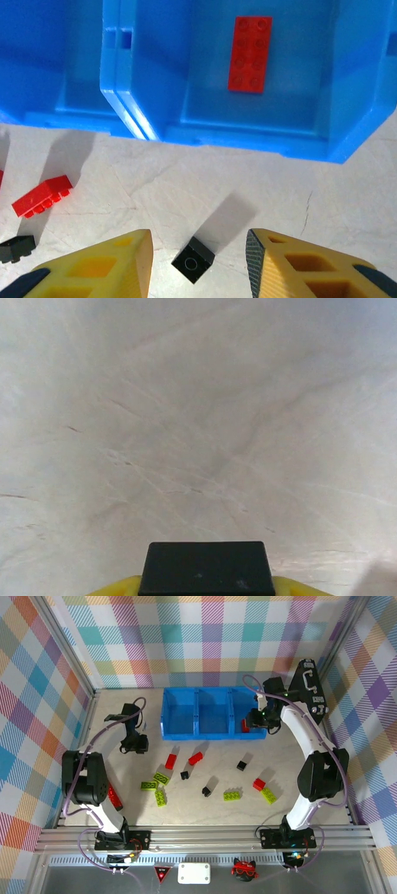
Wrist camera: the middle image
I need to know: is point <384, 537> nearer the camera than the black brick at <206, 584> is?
no
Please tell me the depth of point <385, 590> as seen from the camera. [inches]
6.3 in
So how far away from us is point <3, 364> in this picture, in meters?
0.142 m
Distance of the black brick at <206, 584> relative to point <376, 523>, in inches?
4.5 in
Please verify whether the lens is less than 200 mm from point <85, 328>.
yes
